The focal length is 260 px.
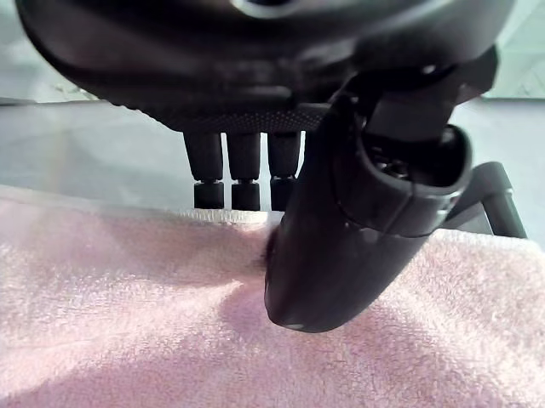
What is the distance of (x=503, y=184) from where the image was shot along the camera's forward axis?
0.468ft

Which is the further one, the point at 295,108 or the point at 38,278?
the point at 38,278

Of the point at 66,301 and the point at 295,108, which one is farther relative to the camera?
the point at 66,301

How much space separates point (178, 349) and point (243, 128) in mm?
85

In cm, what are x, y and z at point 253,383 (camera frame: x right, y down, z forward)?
(-1.2, 6.3, 9.7)

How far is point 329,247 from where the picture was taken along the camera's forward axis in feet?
0.20

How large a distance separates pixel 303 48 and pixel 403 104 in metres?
0.02

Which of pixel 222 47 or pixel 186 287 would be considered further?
pixel 186 287

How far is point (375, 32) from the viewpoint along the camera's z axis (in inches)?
1.65

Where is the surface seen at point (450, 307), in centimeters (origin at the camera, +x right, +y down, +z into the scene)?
(6.1, 3.4, 9.6)

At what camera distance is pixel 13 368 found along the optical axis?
9.3cm

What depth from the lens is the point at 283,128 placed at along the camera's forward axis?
80 mm

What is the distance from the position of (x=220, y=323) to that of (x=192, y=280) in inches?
0.79

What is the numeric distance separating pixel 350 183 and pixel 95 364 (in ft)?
0.37

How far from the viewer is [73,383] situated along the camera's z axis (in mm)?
94

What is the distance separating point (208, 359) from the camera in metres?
0.10

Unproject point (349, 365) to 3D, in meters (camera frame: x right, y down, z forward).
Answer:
(0.024, 0.055, 0.095)

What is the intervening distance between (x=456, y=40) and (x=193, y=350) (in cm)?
11.8

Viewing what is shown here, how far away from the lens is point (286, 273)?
0.07 meters

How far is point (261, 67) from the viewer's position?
47 millimetres

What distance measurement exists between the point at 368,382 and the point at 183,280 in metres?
0.08
